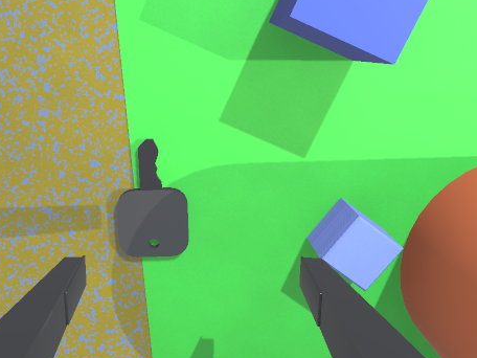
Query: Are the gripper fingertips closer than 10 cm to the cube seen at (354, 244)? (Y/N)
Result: Y.
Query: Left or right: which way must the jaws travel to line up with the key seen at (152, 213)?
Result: I'm going with left.
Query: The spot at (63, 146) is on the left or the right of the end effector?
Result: Should be left.
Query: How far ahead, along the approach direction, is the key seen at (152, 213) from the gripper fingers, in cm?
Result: 4.6 cm along the approach axis.
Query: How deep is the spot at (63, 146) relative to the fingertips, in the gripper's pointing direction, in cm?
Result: 4.9 cm in the pointing direction.
